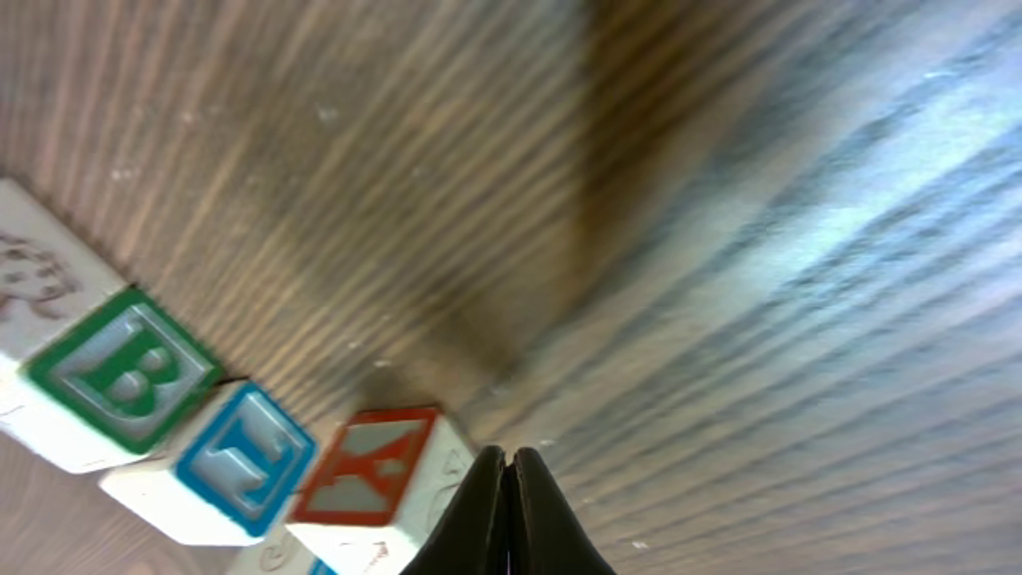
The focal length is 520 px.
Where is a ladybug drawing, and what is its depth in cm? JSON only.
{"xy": [37, 280], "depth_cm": 10.6}
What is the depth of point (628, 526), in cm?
13.1
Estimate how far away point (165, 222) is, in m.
0.106
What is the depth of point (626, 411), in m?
0.105
